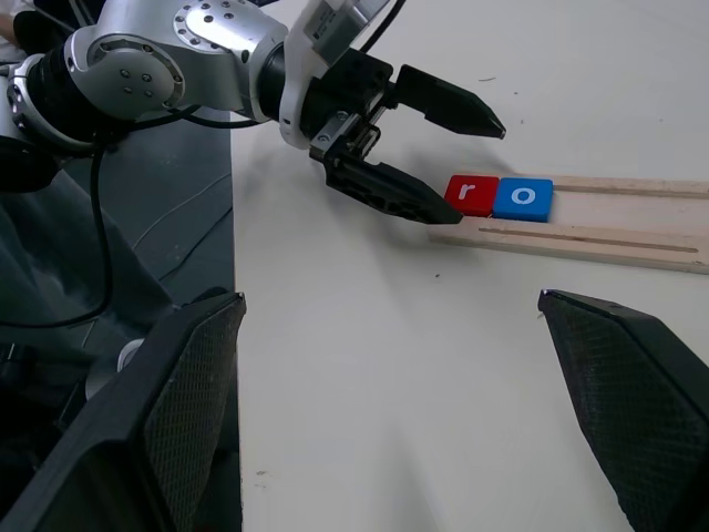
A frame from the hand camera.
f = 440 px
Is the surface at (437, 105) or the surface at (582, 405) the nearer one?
the surface at (582, 405)
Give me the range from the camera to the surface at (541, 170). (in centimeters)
about 28.7 centimeters
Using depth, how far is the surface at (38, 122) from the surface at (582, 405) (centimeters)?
about 35.0 centimeters
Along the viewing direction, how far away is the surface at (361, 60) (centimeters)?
about 26.0 centimeters
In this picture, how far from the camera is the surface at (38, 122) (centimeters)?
about 29.1 centimeters
